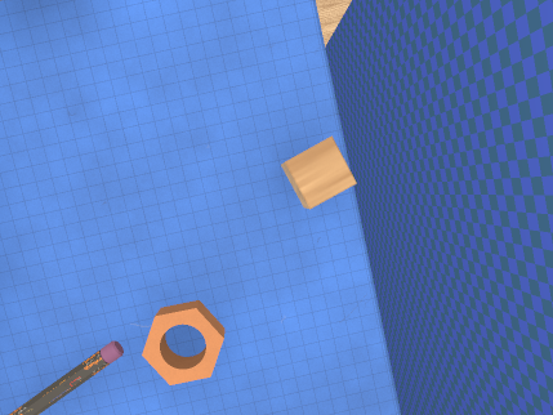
depth at the nut at (173, 361):
27cm
estimated 3D distance, the block at (319, 173) to the nut at (173, 361):
13cm
measured depth of point (54, 204):
27cm
farther one between the block at (319, 173) and point (504, 106):
point (504, 106)
camera depth of the pencil at (53, 393):
27cm
3D distance between the pencil at (53, 393) and point (458, 161):
42cm
extra camera distance point (543, 111) compared to point (163, 250):
8cm
point (228, 8) range from camera:
28cm
